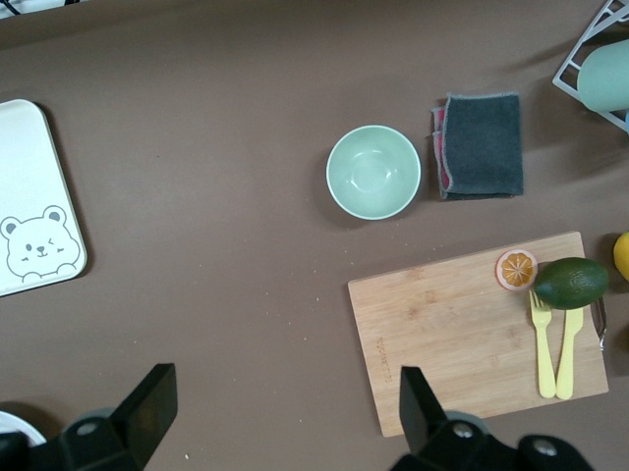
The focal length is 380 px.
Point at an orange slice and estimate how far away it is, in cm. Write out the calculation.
Location: (516, 267)
Edge pixels: (495, 270), (537, 270)
Span in the image = 537 - 495 = 42 px
Actual span ≈ 5.7 cm
Distance = focal length × actual span / span in the image = 380 × 5.7 / 42 = 51.6 cm
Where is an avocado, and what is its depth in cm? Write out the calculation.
Location: (571, 282)
Edge pixels: (571, 257), (571, 308)
Span in the image = 308 - 257 = 51 px
Actual span ≈ 6.5 cm
Distance = focal length × actual span / span in the image = 380 × 6.5 / 51 = 48.4 cm
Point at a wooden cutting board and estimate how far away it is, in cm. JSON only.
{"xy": [442, 318], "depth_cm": 54.0}
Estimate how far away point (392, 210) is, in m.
0.495
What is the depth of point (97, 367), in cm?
58.2
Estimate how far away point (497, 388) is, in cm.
54.6
